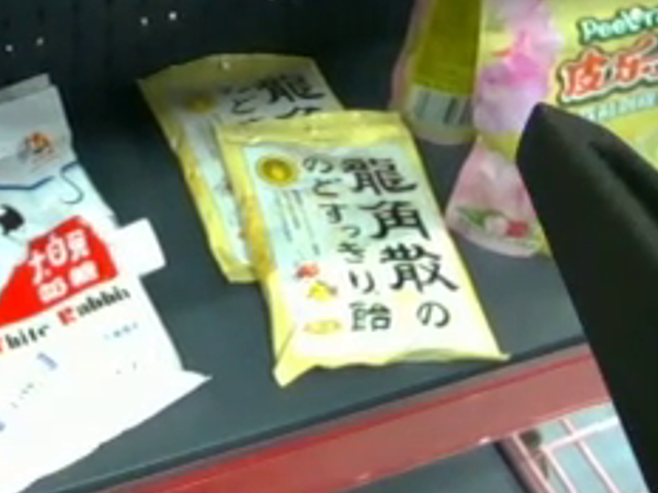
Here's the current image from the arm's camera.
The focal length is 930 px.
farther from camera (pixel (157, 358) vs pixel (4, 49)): pixel (4, 49)
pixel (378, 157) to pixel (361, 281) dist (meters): 0.107
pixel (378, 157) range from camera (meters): 0.636
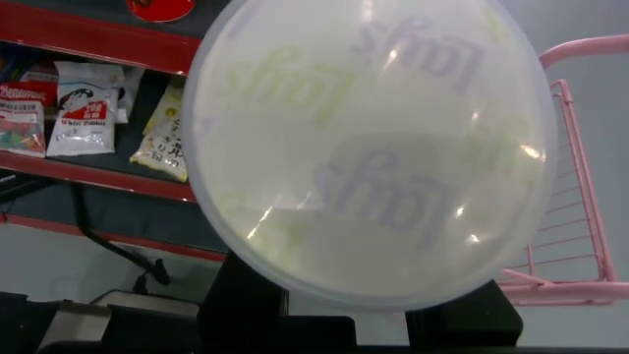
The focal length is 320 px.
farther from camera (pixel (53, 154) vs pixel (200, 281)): pixel (200, 281)
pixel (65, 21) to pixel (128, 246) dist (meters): 0.934
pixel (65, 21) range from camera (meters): 0.324
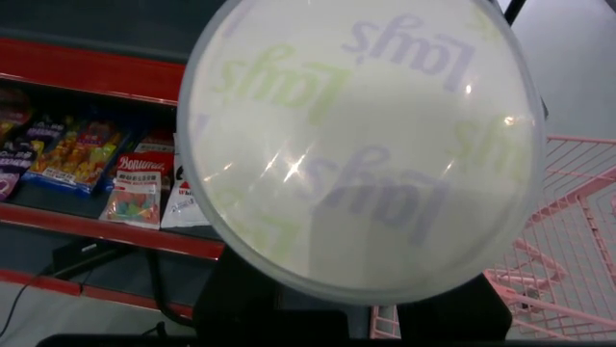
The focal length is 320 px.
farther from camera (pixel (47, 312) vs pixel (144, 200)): pixel (47, 312)
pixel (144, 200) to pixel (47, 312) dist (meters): 0.665
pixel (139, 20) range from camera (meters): 0.343
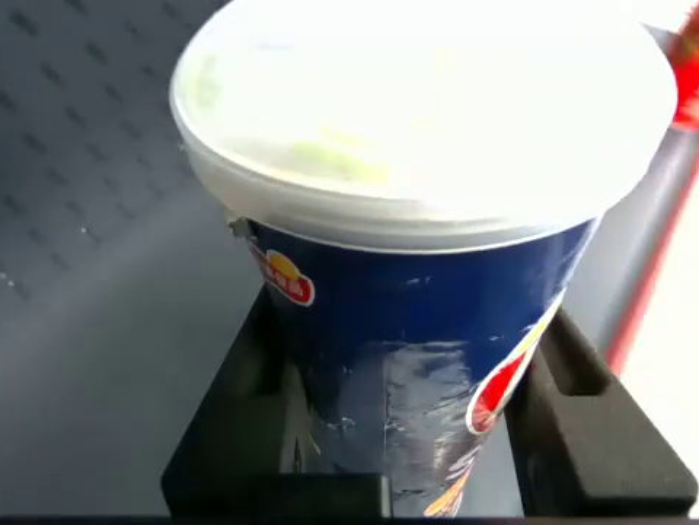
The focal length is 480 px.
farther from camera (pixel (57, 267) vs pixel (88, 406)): pixel (57, 267)
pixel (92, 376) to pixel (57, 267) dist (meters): 0.077
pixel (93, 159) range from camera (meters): 0.281
